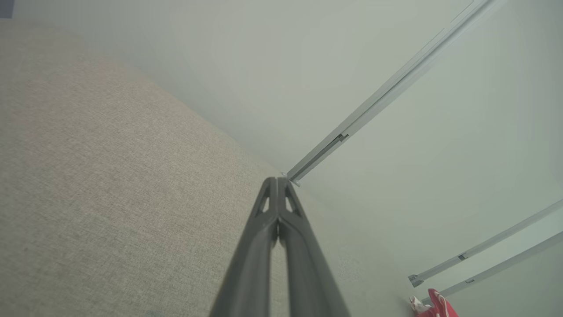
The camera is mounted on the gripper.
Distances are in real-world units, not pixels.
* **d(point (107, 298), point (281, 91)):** 62.4 cm
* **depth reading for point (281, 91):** 66.2 cm
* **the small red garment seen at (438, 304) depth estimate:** 41.2 cm
